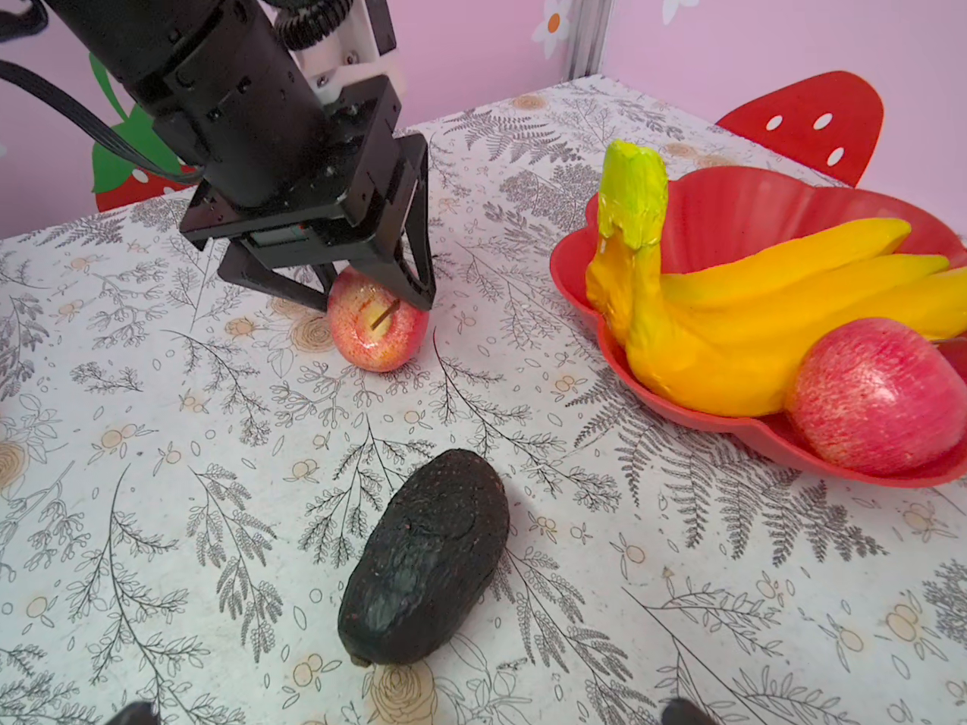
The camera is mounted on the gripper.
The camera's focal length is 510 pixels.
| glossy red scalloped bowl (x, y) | (x=753, y=204) |
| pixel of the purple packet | Not in this picture |
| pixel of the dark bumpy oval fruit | (x=425, y=562) |
